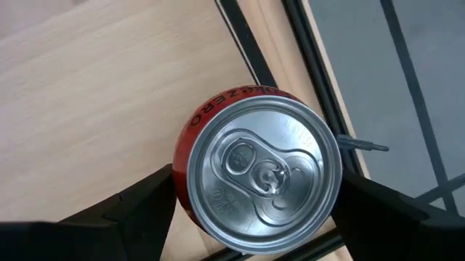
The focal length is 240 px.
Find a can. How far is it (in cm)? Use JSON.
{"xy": [257, 169], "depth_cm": 8.1}
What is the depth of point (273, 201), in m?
0.08
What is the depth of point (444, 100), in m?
1.18
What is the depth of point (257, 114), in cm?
8.1
